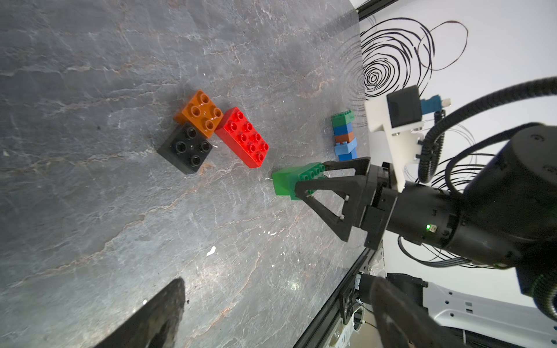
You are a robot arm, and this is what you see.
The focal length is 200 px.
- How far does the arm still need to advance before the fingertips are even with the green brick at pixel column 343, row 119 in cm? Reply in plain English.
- 38.1 cm ahead.
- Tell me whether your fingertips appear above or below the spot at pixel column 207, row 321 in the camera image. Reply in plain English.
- In the camera image, the fingertips are above the spot at pixel column 207, row 321.
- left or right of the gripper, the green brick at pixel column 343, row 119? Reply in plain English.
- Right, no doubt.
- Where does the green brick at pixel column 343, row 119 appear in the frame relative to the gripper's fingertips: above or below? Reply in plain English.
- The green brick at pixel column 343, row 119 appears above the gripper's fingertips in the frame.
